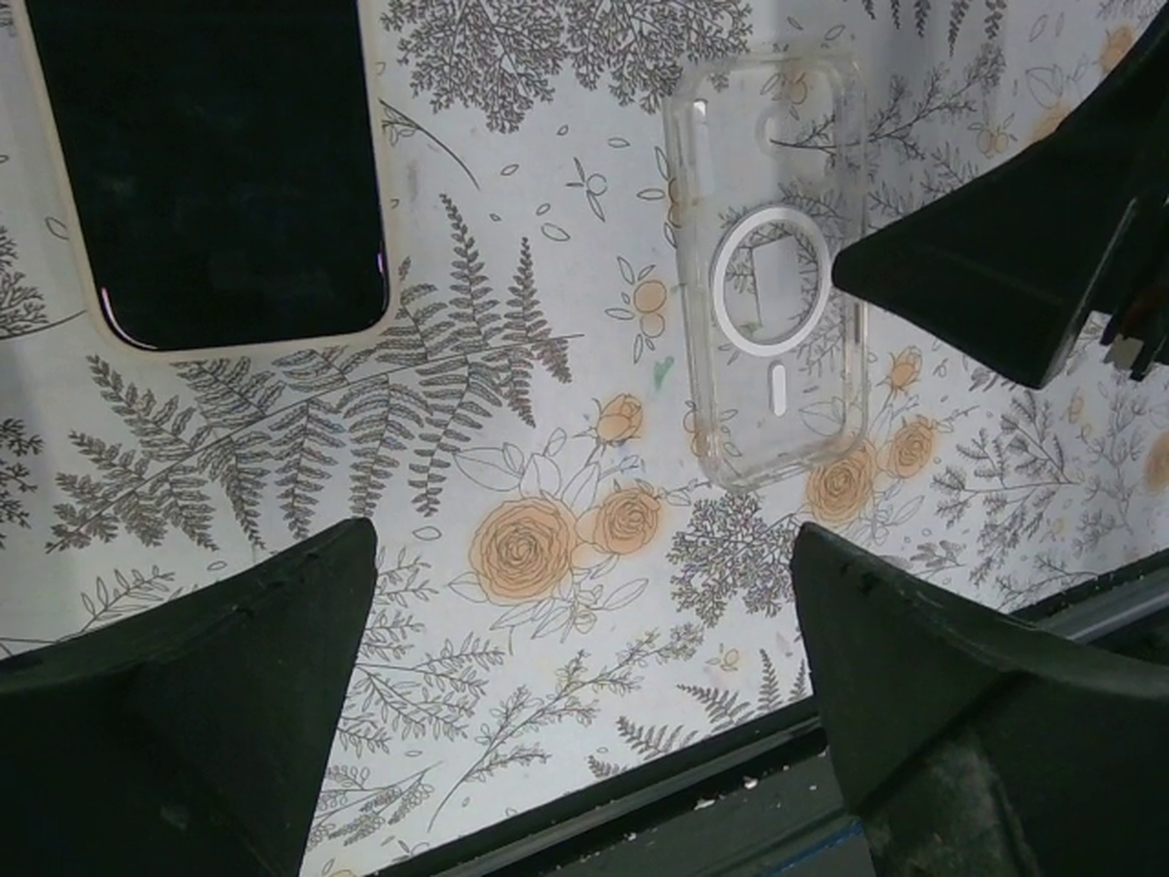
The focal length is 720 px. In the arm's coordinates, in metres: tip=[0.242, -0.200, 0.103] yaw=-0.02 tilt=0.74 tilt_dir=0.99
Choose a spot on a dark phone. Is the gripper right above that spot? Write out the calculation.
Dark phone: at (212, 117)
Going straight down, the gripper lands at: (455, 438)
Gap right in the picture: about -0.061 m
Gap up in the picture: about 0.089 m
Picture right, in the arm's axes = (cos(yaw), sin(yaw)) = (cos(-0.02), sin(-0.02)) = (1.000, -0.020)
Picture up, in the arm's axes = (-sin(yaw), cos(yaw)) = (0.020, 1.000)
Move = gap right * picture right + gap up * picture up = -0.061 * (1.000, -0.020) + 0.089 * (0.020, 1.000) = (-0.059, 0.090) m
New position = tip + move = (0.242, -0.200) + (-0.059, 0.090) = (0.183, -0.110) m
Distance to move = sqrt((-0.059)^2 + 0.090^2) = 0.108 m
Lined up (within 0.02 m)? 0.108 >= 0.02, so no
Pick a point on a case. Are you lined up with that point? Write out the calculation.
Case: at (764, 128)
Going straight down, the gripper lands at: (455, 438)
Gap right in the picture: about 0.114 m
Gap up in the picture: about 0.101 m
Picture right, in the arm's axes = (cos(yaw), sin(yaw)) = (cos(-0.02), sin(-0.02)) = (1.000, -0.020)
Picture up, in the arm's axes = (-sin(yaw), cos(yaw)) = (0.020, 1.000)
Move = gap right * picture right + gap up * picture up = 0.114 * (1.000, -0.020) + 0.101 * (0.020, 1.000) = (0.116, 0.099) m
New position = tip + move = (0.242, -0.200) + (0.116, 0.099) = (0.358, -0.101) m
Distance to move = sqrt(0.116^2 + 0.099^2) = 0.153 m
Lined up (within 0.02 m)? 0.153 >= 0.02, so no
